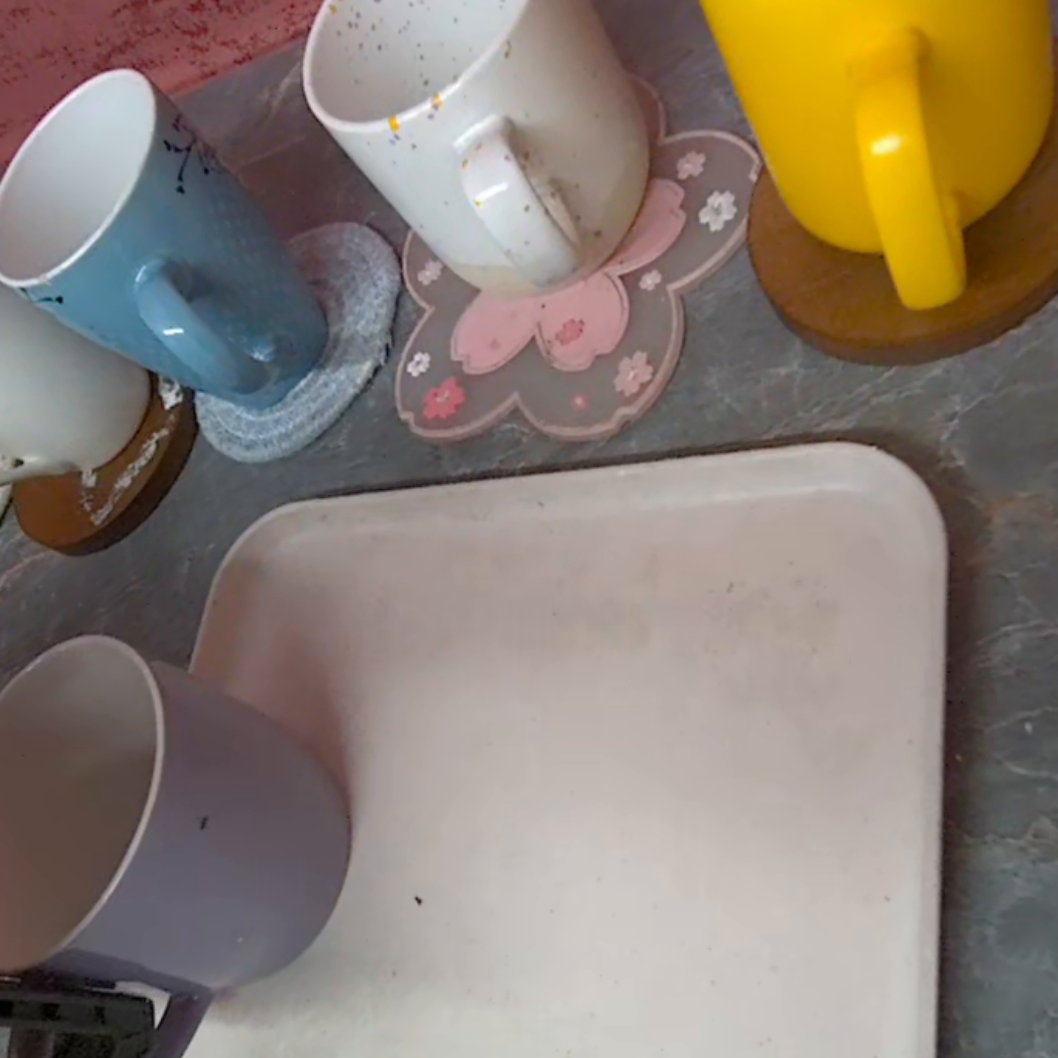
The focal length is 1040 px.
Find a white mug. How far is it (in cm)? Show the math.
Location: (486, 105)
Endpoints: (361, 168), (602, 31)
Size in pixels = √((602 − 361)² + (168 − 31)²) = 277 px
Actual size ≈ 8.4 cm
Distance = focal length × actual size ÷ size in pixels = 1040 × 8.4 ÷ 277 = 31.5 cm
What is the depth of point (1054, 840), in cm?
25.2
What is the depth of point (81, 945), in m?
0.27
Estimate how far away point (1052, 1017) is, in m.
0.24
